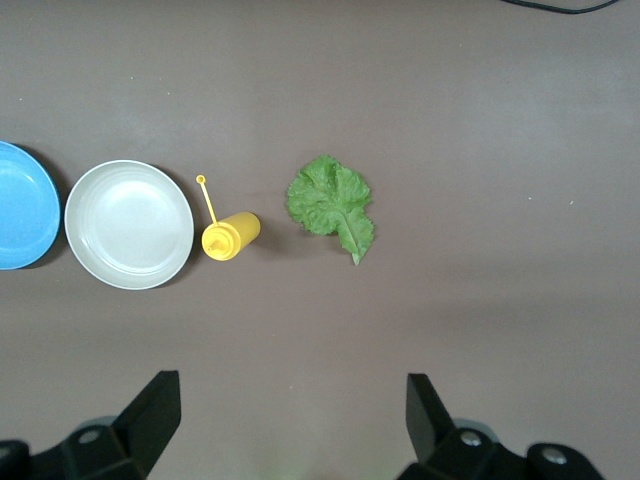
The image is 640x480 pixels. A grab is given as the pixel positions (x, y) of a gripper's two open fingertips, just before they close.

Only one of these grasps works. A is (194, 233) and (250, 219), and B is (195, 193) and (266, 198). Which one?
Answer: A

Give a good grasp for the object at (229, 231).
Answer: [[200, 261], [234, 203]]

